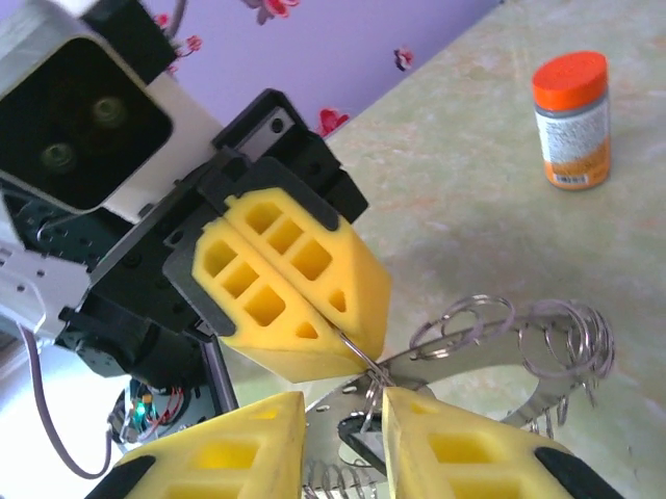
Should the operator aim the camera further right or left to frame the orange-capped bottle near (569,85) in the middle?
right
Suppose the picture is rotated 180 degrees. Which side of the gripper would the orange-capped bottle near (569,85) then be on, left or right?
left
